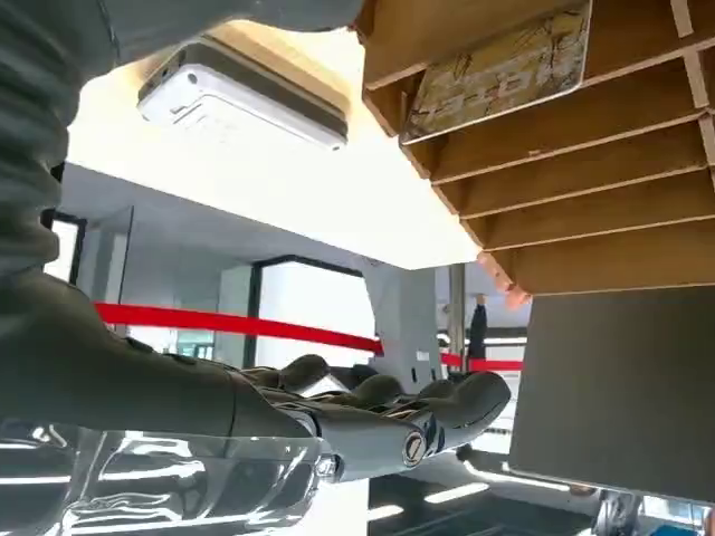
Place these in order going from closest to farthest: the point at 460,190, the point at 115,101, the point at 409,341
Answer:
the point at 460,190 < the point at 115,101 < the point at 409,341

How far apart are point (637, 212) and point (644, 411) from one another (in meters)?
0.121

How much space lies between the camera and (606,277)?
0.726 feet

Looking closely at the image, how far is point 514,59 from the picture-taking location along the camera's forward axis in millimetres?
138

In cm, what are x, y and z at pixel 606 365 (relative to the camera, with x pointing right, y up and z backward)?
(14.6, -5.8, -27.5)

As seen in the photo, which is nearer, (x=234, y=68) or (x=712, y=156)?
(x=712, y=156)

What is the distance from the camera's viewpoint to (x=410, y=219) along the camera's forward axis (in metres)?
0.575

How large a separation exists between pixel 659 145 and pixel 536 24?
7.4cm

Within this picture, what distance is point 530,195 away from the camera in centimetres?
20.6

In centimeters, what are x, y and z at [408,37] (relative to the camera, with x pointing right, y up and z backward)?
(1.9, 8.4, -17.5)

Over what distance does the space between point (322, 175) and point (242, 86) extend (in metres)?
0.170

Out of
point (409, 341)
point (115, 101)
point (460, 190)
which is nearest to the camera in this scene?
point (460, 190)

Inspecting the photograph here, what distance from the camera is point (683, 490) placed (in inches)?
8.92

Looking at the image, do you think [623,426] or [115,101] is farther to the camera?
[115,101]

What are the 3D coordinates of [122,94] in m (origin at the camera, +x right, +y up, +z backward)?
(-0.174, 0.129, -0.368)

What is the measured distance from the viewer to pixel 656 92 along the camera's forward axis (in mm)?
160

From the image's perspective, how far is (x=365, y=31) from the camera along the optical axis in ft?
0.625

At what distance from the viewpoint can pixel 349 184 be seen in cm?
48.4

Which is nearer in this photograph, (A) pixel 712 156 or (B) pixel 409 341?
(A) pixel 712 156

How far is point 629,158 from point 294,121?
220mm

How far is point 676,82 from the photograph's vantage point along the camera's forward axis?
15.6 cm

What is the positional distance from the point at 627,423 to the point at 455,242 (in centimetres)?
42.5

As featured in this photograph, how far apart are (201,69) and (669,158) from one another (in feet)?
0.801
